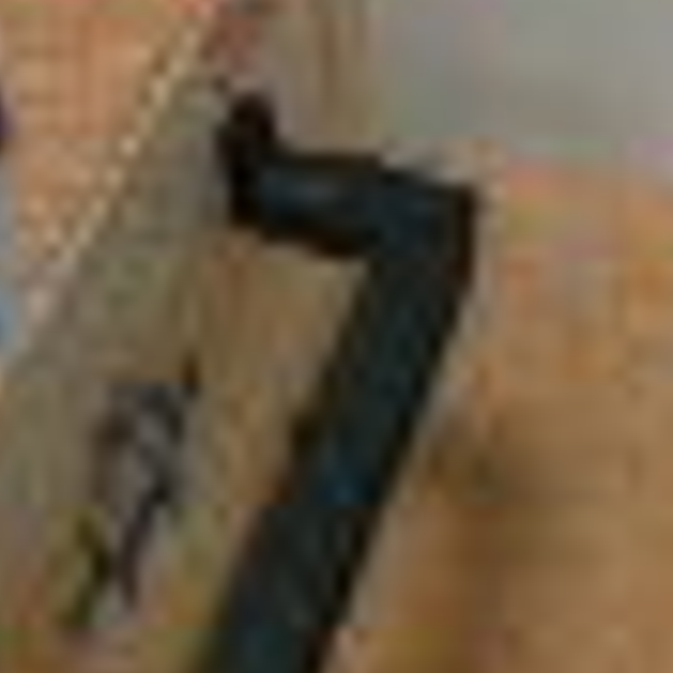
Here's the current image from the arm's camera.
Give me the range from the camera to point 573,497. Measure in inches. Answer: around 23.3 in
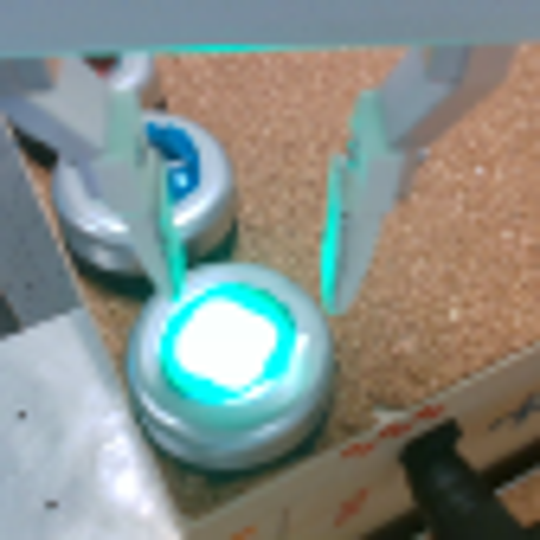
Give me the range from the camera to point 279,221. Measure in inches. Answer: around 11.5 in
